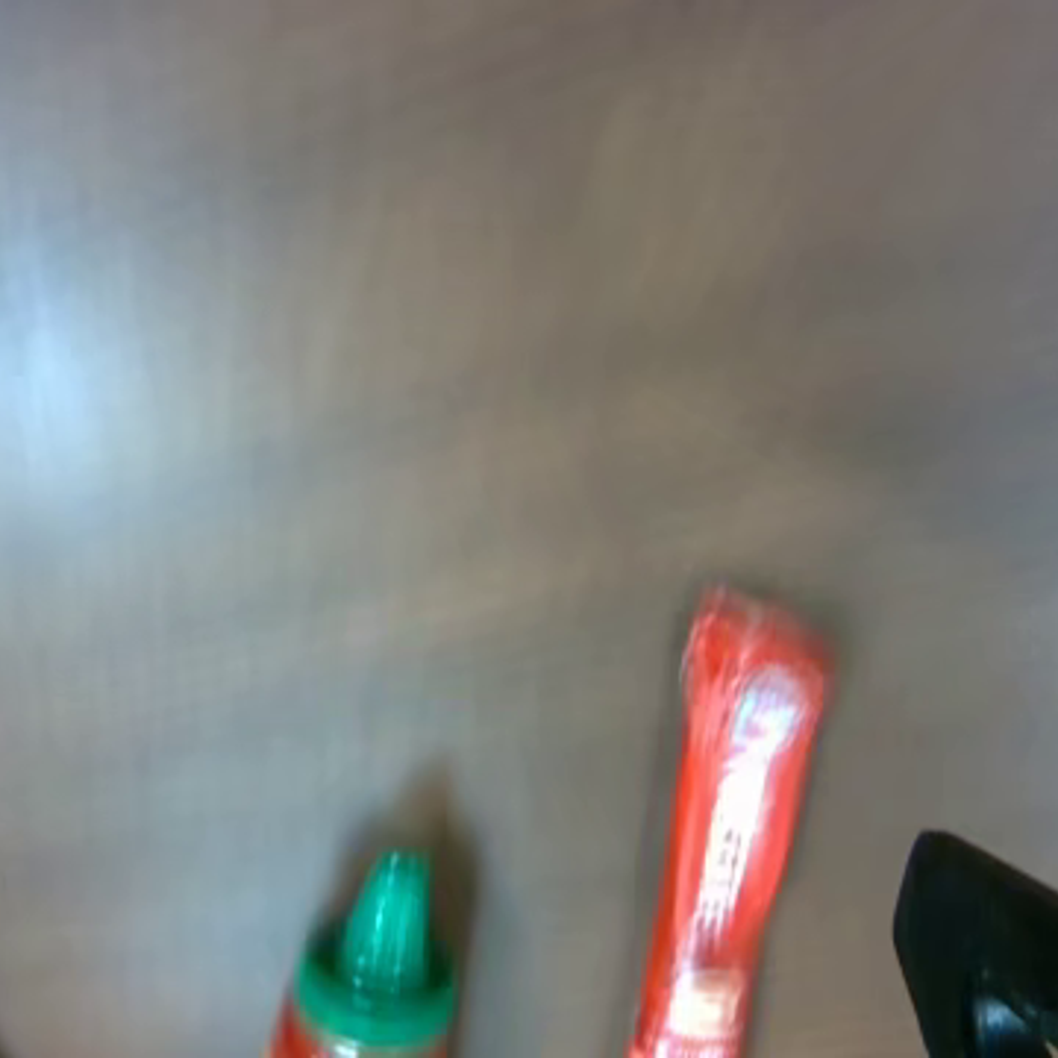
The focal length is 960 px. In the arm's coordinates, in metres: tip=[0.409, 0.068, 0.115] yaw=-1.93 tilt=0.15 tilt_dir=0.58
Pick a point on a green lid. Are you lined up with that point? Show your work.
Green lid: at (377, 988)
Where the gripper would land: (511, 493)
Error right in the image ≈ -0.030 m
Error up in the image ≈ -0.132 m
Image right, in the arm's axes = (cos(yaw), sin(yaw)) = (cos(-1.93), sin(-1.93)) = (-0.352, -0.936)
Image up, in the arm's axes = (-sin(yaw), cos(yaw)) = (0.936, -0.352)
Move = error right × image right + error up × image up = -0.030 × (-0.352, -0.936) + (-0.132) × (0.936, -0.352) = (-0.113, 0.075) m
Target = tip + move = (0.409, 0.068) + (-0.113, 0.075) = (0.296, 0.143) m
Length of the move = √((-0.113)² + 0.075²) = 0.136 m
Lined up (within 0.02 m)? 0.136 ≥ 0.02, so no
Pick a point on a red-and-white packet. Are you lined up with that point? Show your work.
Red-and-white packet: at (756, 671)
Where the gripper would land: (511, 493)
Error right in the image ≈ 0.056 m
Error up in the image ≈ -0.036 m
Image right, in the arm's axes = (cos(yaw), sin(yaw)) = (cos(-1.93), sin(-1.93)) = (-0.352, -0.936)
Image up, in the arm's axes = (-sin(yaw), cos(yaw)) = (0.936, -0.352)
Move = error right × image right + error up × image up = 0.056 × (-0.352, -0.936) + (-0.036) × (0.936, -0.352) = (-0.053, -0.040) m
Target = tip + move = (0.409, 0.068) + (-0.053, -0.040) = (0.356, 0.028) m
Length of the move = √((-0.053)² + (-0.040)²) = 0.066 m
Lined up (within 0.02 m)? 0.066 ≥ 0.02, so no
